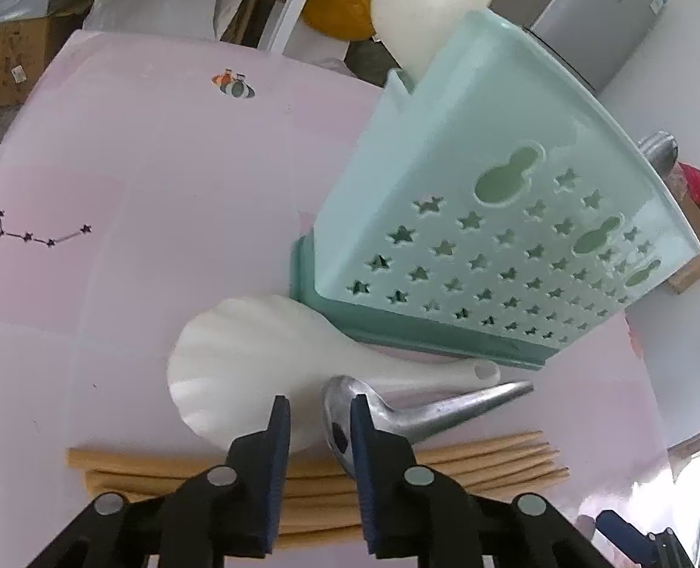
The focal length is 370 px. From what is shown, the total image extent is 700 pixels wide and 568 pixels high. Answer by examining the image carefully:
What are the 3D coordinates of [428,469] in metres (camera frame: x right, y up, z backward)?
(0.019, -0.043, -0.077)

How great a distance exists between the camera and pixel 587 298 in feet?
0.569

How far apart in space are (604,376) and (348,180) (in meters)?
0.305

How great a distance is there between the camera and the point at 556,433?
20.8cm

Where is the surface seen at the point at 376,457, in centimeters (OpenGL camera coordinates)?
(0.7, -4.2, -8.5)

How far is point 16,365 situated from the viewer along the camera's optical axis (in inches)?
3.69

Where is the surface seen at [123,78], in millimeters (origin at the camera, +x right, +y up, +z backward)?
(-172, 167, -220)

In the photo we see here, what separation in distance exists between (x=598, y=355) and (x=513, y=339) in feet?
0.586

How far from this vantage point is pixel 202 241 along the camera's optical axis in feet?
0.548

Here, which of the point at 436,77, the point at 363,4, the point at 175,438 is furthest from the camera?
the point at 363,4

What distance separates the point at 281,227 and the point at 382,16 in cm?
12.0

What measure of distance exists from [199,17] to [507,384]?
1.392m

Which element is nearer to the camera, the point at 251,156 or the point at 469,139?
the point at 469,139

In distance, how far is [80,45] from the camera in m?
0.234

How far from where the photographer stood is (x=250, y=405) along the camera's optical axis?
0.127 metres

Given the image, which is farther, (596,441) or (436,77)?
(596,441)

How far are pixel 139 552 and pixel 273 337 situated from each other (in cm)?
9.8

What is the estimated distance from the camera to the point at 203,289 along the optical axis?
0.153 meters

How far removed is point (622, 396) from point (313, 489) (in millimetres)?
335

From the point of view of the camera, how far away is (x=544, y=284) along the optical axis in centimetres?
15.8

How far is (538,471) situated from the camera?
175 mm

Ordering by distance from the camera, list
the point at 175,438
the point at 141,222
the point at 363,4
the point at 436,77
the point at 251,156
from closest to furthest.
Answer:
the point at 436,77 → the point at 175,438 → the point at 141,222 → the point at 251,156 → the point at 363,4

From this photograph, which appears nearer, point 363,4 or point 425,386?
point 425,386
